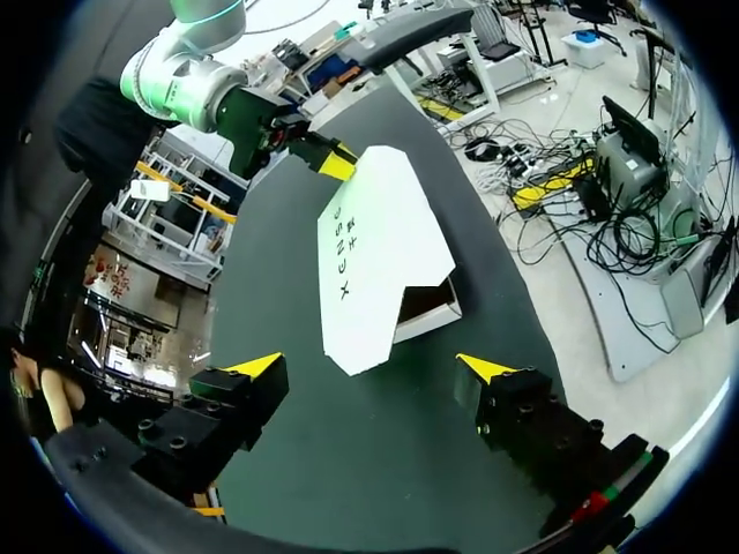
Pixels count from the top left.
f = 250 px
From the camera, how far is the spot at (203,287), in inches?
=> Its depth is about 115 inches.
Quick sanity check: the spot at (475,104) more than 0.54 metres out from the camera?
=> yes
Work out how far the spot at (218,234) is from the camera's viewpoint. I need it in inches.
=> Maybe 106 inches.
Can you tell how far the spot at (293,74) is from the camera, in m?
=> 2.95 metres, roughly.
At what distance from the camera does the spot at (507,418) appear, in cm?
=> About 6 centimetres from the camera.
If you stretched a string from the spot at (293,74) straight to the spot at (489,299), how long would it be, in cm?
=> Somewhere around 454 centimetres.
